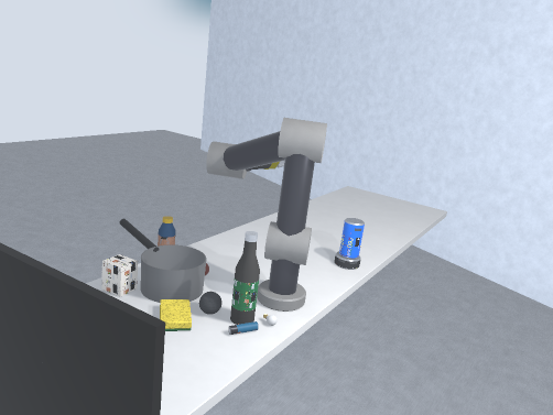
Query: Estimate how far from the lens the box @ [119, 275] is.
Result: 129 cm
Query: How long would a straight line from the pot @ [169, 259] to the bottle @ [246, 282] be?
Result: 33 cm
Query: Distance of the bottle @ [246, 282] from the lens?
Result: 120 cm
Query: How far back from the lens is the can @ [351, 238]?
Result: 162 cm
Query: Can you tell me whether the pot @ [169, 259] or pixel [248, 306] is closer to the camera?
Result: pixel [248, 306]
